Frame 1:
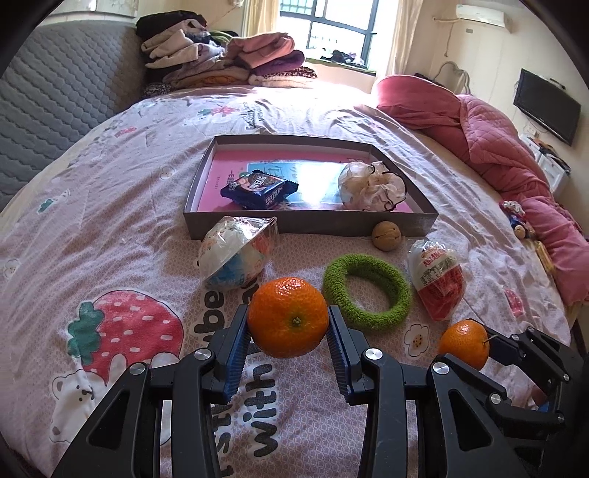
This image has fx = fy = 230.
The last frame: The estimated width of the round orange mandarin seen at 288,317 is 3.7 cm.
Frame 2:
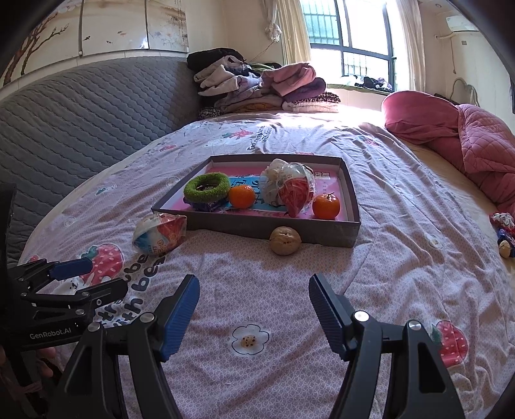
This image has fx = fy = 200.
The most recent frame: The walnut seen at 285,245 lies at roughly 21.0 cm from the camera.
